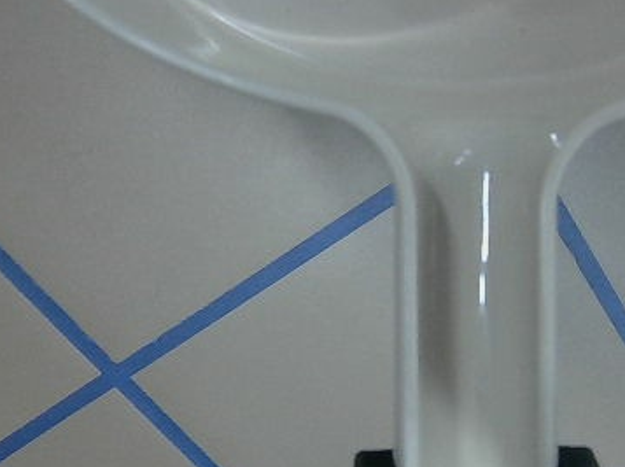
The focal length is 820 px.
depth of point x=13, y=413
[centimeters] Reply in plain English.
Measured from the camera, point x=13, y=413 is 44.7 cm away.

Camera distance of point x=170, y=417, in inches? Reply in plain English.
The z-distance from the camera to point x=170, y=417 is 17.6 in.

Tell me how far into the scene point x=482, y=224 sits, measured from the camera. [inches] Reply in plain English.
Point x=482, y=224 has a depth from the camera of 6.0 in.

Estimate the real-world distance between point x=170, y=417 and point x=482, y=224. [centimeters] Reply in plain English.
Straight-line distance, point x=170, y=417 to point x=482, y=224: 33.1 cm.

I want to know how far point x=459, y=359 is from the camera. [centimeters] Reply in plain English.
From the lens, point x=459, y=359 is about 14.9 cm away.

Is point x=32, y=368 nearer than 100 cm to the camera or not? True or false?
true

